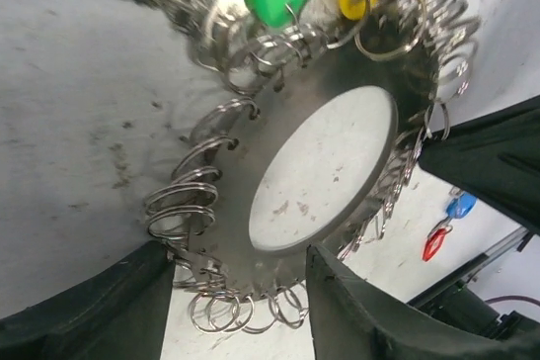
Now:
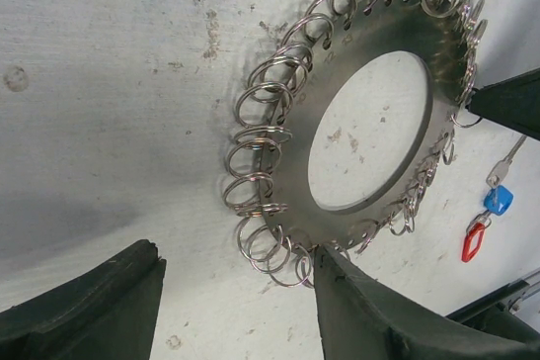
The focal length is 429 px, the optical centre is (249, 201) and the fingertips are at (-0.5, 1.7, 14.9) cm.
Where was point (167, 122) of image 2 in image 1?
[78, 256]
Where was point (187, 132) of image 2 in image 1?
[104, 256]
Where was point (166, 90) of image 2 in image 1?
[71, 230]
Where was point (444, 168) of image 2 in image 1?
[406, 194]
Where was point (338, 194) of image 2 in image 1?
[287, 246]
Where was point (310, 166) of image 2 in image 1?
[255, 233]
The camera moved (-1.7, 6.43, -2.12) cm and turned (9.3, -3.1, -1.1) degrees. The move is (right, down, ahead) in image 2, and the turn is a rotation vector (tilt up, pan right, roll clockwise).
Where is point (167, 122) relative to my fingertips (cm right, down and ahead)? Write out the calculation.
Same point in image 1: (78, 256)
Lens distortion: small
With the camera's turn undone = (78, 256) rotated by (-9.3, 3.1, 1.1) degrees = (97, 324)
Disparity in y = 324 − 122 = 202 px
Pixels from centre = 324 − 201 = 123 px
Depth = (focal length × move down − pixels from centre × move ahead) ÷ disparity = (429 × 6.43 − 123 × (-2.12)) ÷ 202 = (2758.47 − (-260.76)) ÷ 202 = 3019.23 ÷ 202 = 14.9 cm
Right of the camera = (x − centre x) × depth ÷ focal length = (167 − 249) × 14.9 ÷ 429 = -2.8 cm
Down from the camera = (y − centre y) × depth ÷ focal length = (122 − 201) × 14.9 ÷ 429 = -2.7 cm
Offset = (right, down, depth) − fingertips = (-2.8, -2.7, 14.9) − (-0.5, 1.7, 14.9) = (-2.3, -4.4, 0.0) cm
Between the fingers? no
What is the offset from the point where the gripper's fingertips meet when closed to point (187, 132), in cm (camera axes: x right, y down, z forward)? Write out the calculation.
Same point in image 1: (104, 256)
Lens distortion: small
With the camera's turn undone = (104, 256) rotated by (-9.3, 3.1, 1.1) degrees = (123, 325)
Disparity in y = 325 − 132 = 193 px
Pixels from centre = 325 − 201 = 124 px
Depth = (focal length × move down − pixels from centre × move ahead) ÷ disparity = (429 × 6.43 − 124 × (-2.12)) ÷ 193 = (2758.47 − (-262.88)) ÷ 193 = 3021.35 ÷ 193 = 15.7 cm
Right of the camera = (x − centre x) × depth ÷ focal length = (187 − 249) × 15.7 ÷ 429 = -2.3 cm
Down from the camera = (y − centre y) × depth ÷ focal length = (132 − 201) × 15.7 ÷ 429 = -2.5 cm
Offset = (right, down, depth) − fingertips = (-2.3, -2.5, 15.7) − (-0.5, 1.7, 14.9) = (-1.8, -4.2, 0.8) cm
Between the fingers? no
